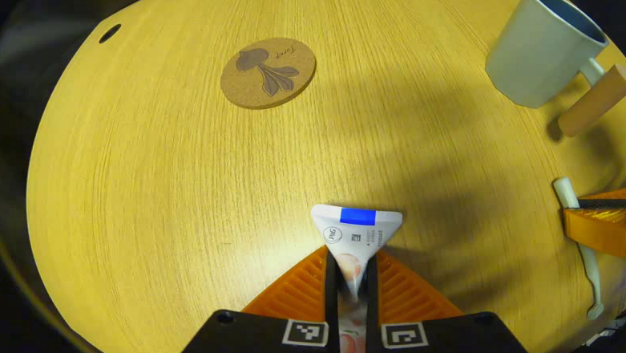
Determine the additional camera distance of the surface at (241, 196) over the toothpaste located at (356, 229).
The offset in depth of the surface at (241, 196) relative to the toothpaste located at (356, 229) is 4.2 centimeters.
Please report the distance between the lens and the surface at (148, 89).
The surface at (148, 89) has a depth from the camera of 22.2 centimeters.
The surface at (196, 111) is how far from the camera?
The range from the camera to the surface at (196, 111) is 20.3 centimeters.
